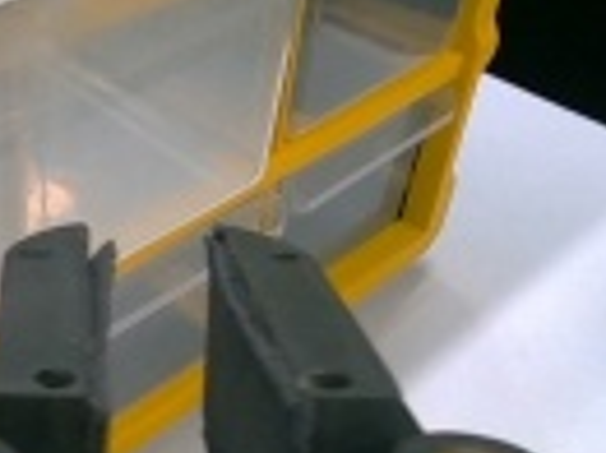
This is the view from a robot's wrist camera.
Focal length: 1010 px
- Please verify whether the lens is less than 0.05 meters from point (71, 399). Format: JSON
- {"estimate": false}
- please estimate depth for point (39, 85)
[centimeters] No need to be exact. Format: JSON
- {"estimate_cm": 14}
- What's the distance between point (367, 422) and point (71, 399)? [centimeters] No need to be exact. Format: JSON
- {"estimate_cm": 2}
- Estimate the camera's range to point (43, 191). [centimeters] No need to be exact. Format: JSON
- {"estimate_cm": 16}
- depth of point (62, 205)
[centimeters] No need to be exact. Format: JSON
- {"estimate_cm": 16}
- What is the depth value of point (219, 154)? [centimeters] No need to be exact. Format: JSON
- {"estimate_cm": 19}
